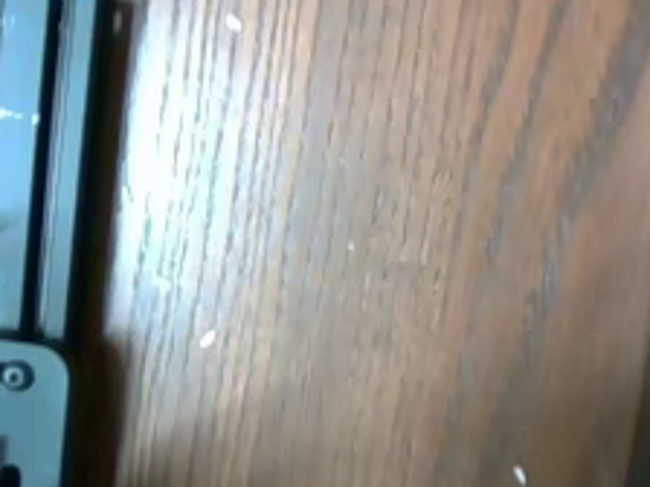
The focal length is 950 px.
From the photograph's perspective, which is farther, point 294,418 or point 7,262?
point 294,418

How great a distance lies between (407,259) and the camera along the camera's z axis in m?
0.287

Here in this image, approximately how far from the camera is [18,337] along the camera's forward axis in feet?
0.865

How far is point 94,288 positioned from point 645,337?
0.557ft

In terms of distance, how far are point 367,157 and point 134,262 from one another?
0.077m

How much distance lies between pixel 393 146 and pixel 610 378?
0.098 meters

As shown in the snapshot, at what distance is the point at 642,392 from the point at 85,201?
0.178 meters

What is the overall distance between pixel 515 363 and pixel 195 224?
0.350 feet

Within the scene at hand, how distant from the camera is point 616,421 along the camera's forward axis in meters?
0.291

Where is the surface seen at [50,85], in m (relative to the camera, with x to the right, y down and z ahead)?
(-0.075, -0.043, 0.266)

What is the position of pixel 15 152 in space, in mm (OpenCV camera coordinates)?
(-86, -25, 266)

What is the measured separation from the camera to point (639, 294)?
28.7cm

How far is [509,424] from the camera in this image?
0.955 feet

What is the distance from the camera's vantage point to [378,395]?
0.953 ft

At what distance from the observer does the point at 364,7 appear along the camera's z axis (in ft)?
0.922

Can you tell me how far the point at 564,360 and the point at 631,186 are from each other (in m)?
0.056

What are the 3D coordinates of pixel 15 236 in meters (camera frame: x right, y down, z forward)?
(-0.087, -0.002, 0.268)

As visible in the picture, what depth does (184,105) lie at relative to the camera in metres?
0.284

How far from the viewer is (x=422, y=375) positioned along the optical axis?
29.0cm
